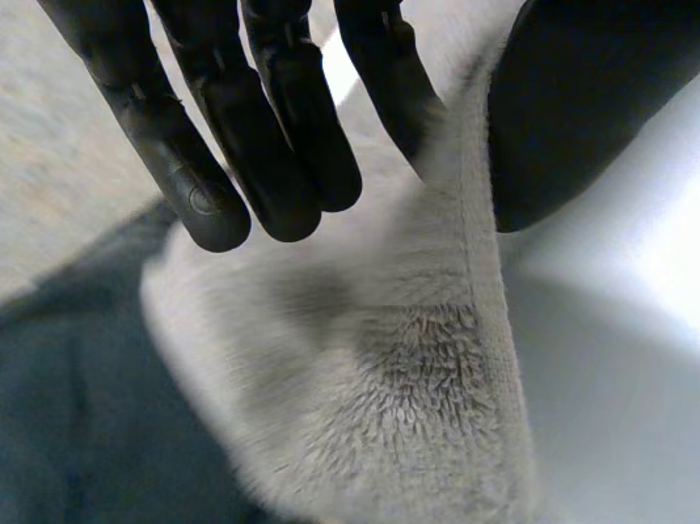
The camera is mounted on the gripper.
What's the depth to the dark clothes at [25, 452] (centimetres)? Around 15.2 centimetres.
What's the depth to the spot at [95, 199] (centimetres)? Around 52.7 centimetres.
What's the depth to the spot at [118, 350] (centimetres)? Around 17.7 centimetres.
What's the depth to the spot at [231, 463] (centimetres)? Around 16.1 centimetres.
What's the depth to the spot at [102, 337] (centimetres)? Around 18.2 centimetres.
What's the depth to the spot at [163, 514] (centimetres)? Around 14.5 centimetres.
